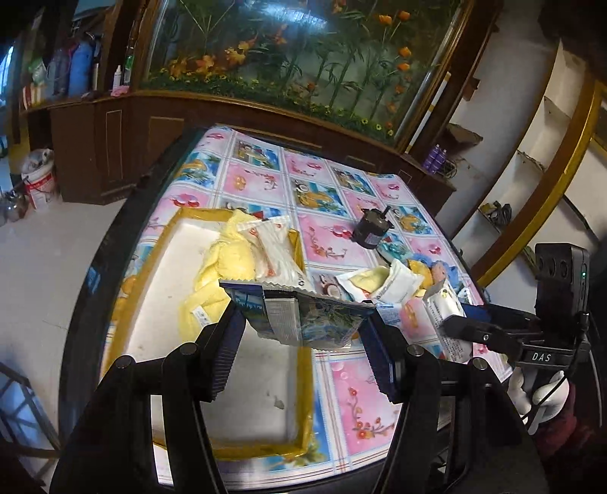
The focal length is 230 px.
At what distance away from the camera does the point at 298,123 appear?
1195 millimetres

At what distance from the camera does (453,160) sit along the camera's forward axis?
1535 mm

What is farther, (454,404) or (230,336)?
(230,336)

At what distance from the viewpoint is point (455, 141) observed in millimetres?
1401

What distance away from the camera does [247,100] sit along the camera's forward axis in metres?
1.088

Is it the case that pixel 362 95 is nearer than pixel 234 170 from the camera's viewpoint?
No

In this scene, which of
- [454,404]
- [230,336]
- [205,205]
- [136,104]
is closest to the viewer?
[454,404]

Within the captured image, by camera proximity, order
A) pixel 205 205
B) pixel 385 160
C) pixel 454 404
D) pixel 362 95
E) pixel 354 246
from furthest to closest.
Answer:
pixel 385 160 > pixel 362 95 > pixel 354 246 > pixel 205 205 > pixel 454 404

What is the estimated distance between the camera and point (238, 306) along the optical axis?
105 millimetres

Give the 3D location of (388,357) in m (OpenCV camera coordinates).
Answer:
(0.032, 0.040, 0.076)

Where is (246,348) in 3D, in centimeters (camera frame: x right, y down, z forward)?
(-5.9, 10.7, 23.2)

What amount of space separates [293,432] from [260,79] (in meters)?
1.440

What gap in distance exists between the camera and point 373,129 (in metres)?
1.349

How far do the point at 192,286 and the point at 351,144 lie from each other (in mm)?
1367

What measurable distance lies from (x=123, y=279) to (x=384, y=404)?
1.175ft

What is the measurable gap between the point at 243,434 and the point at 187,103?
1366 mm

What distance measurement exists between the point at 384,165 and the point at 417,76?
27.91 inches

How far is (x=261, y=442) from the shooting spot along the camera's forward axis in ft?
0.536

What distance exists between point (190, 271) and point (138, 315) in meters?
0.089

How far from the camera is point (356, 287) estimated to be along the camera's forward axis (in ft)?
1.129

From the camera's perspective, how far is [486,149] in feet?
4.097

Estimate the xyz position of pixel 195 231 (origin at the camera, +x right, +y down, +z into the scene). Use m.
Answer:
(-0.150, -0.024, 0.311)

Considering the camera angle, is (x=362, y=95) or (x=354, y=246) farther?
(x=362, y=95)
